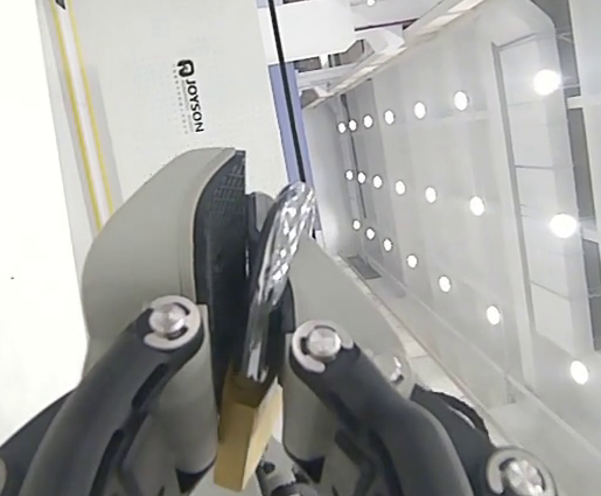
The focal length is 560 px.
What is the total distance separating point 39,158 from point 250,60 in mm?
2543

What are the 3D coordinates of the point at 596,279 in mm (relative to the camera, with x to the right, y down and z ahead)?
(5073, 531, 9888)

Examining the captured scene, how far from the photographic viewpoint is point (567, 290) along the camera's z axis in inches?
396.38

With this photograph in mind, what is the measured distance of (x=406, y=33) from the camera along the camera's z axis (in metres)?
10.914

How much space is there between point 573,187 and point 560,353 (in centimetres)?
325.3

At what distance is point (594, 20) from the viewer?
8.169 meters

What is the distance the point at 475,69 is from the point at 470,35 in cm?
64.1

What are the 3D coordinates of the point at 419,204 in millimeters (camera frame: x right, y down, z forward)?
(2682, -989, 12814)

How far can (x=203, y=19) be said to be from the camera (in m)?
2.803

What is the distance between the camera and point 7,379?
0.393 m

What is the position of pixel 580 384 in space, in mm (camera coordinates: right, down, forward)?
(5061, 2460, 10538)

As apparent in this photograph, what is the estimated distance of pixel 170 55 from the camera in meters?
2.837

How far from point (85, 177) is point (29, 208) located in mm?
2665

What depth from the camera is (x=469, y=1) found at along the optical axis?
9444 mm

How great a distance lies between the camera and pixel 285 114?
2.970 m

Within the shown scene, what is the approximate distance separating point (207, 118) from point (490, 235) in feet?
31.296

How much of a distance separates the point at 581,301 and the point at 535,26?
4.743m

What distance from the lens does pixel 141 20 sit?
2779mm
